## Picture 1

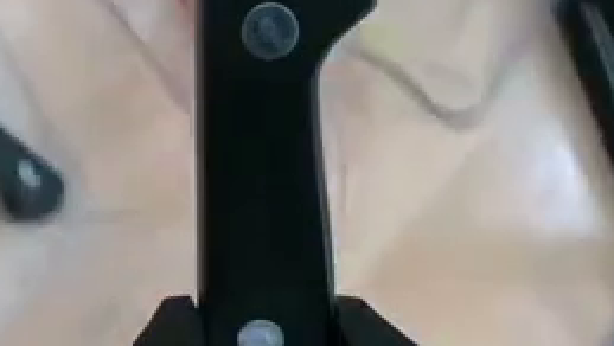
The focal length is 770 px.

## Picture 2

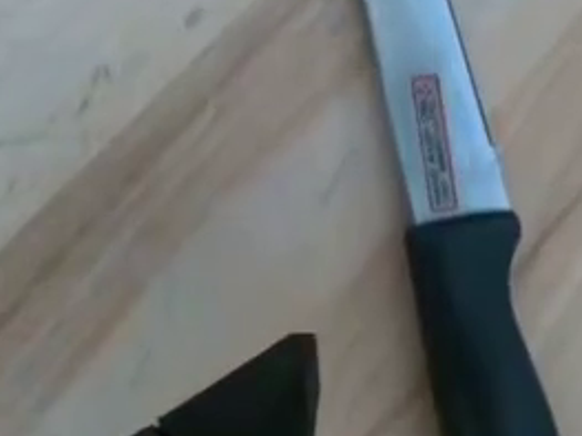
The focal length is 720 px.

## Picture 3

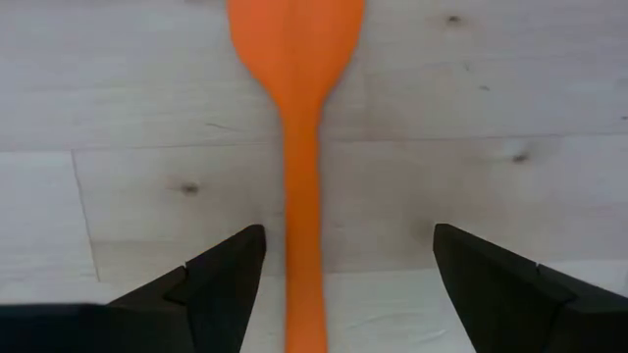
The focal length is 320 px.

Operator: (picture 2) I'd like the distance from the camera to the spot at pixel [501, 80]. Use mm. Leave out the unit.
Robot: 137
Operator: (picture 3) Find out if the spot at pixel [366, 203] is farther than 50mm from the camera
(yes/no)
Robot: Yes.
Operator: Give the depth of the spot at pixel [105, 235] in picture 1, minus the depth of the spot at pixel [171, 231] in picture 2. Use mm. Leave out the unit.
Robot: 143
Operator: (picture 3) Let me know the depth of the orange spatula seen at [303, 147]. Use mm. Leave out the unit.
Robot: 93
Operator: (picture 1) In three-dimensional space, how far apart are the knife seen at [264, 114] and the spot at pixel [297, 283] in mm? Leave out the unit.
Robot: 21
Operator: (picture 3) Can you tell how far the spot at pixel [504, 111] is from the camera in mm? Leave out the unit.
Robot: 93
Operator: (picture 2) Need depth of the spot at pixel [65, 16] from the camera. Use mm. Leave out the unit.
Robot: 120
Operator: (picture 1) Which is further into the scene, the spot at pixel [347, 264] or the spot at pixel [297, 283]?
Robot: spot at pixel [347, 264]
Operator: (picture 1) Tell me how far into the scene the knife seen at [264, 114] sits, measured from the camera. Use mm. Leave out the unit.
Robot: 88
